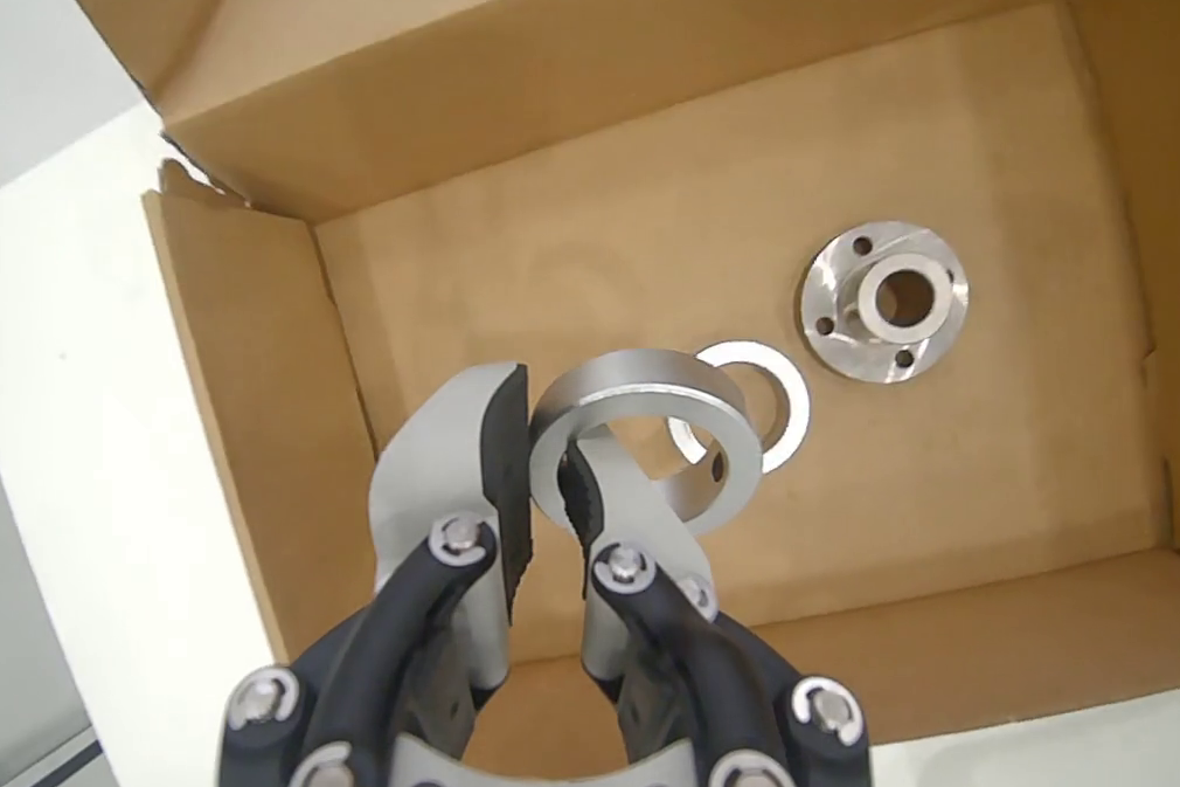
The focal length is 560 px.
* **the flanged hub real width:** 5.8 centimeters
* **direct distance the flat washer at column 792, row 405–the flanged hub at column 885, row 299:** 5.0 centimeters
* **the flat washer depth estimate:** 19.4 centimeters
